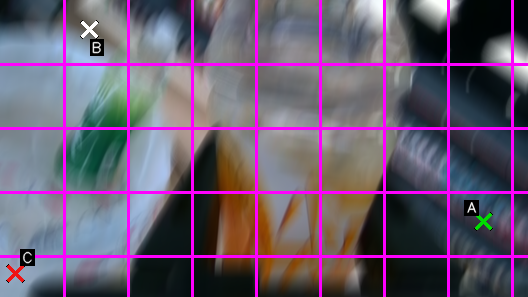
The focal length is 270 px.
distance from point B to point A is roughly 91.7 inches
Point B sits 21.7 inches from the camera.
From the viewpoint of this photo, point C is 8.4 inches away.
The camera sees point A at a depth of 70.5 inches.
